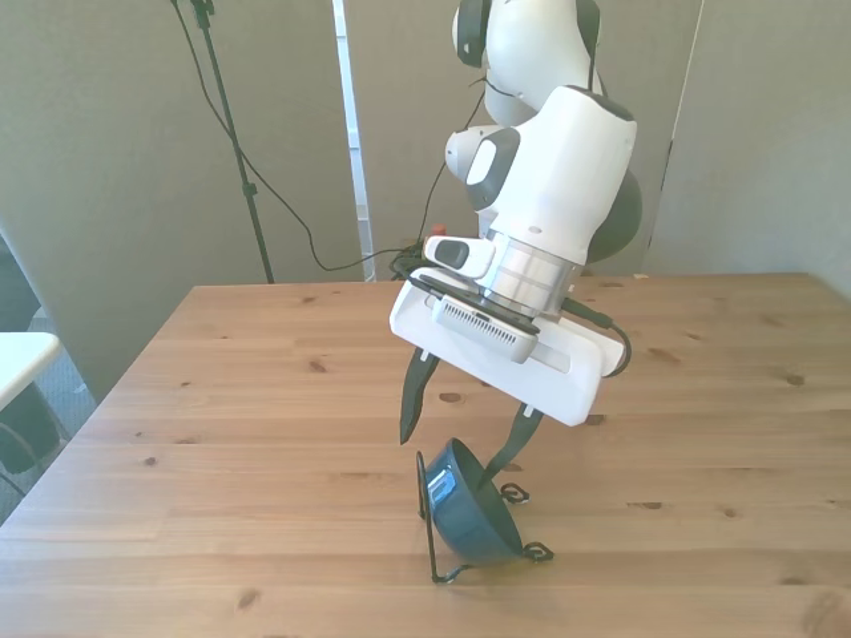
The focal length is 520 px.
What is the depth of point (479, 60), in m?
0.776
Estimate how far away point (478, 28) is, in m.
0.724
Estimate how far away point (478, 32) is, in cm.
72.6
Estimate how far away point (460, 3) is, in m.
0.747
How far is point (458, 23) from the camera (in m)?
0.749
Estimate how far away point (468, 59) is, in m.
0.778
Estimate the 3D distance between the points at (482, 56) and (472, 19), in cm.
5.4
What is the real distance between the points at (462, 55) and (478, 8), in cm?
7.0
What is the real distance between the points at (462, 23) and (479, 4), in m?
0.035
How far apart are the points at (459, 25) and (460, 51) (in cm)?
3.4
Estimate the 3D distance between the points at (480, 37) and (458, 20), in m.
0.042
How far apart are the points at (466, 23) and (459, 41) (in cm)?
2.8
